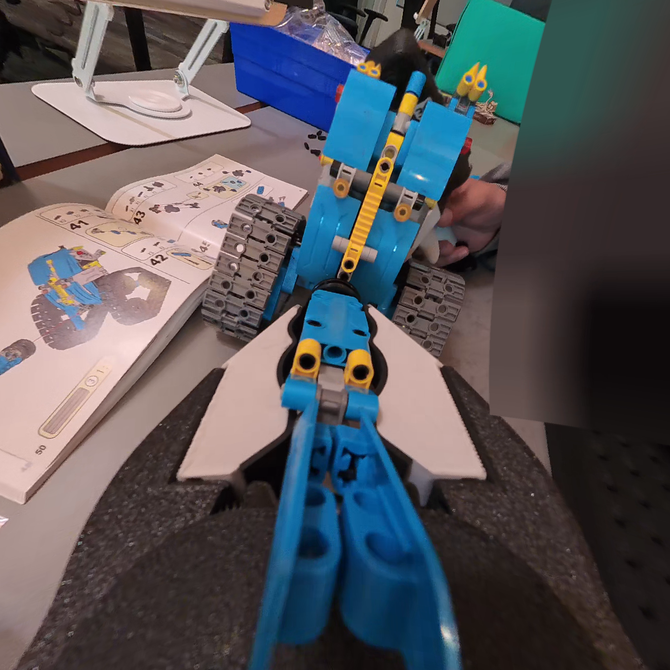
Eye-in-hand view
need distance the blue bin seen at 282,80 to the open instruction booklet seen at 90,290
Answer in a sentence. Measured point to point, the blue bin seen at 282,80 and the open instruction booklet seen at 90,290 are 51.6 cm apart.
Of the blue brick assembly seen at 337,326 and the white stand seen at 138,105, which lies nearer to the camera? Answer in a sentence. Looking at the blue brick assembly seen at 337,326 and the white stand seen at 138,105, the camera sits closer to the blue brick assembly.
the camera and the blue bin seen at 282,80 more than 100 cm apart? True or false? False
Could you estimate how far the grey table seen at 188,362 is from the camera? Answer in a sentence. Seen from the camera, the grey table seen at 188,362 lies at a depth of 18.9 cm.
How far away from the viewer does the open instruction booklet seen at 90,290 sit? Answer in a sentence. Measured from the camera, the open instruction booklet seen at 90,290 is 17.8 cm away.
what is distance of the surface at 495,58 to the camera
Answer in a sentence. Relative to the camera, the surface at 495,58 sits at a depth of 104.1 cm.
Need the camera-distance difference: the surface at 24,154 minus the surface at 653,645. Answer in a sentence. With the surface at 653,645 set to zero depth, the surface at 24,154 sits at 12.6 cm.
